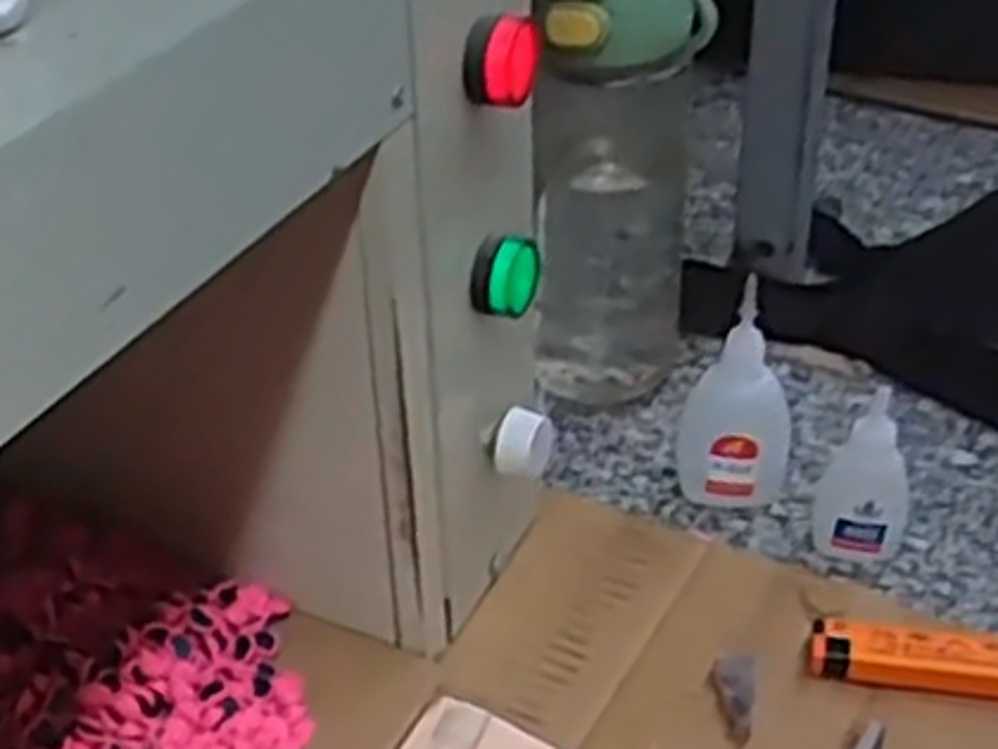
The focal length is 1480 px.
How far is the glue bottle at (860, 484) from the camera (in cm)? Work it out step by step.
Endpoints: (880, 385), (880, 561)
Real span: about 6.8 cm
Apparent span = 561 - 385 = 176 px
Depth = focal length * real span / apparent span = 1480 * 6.8 / 176 = 57.2 cm
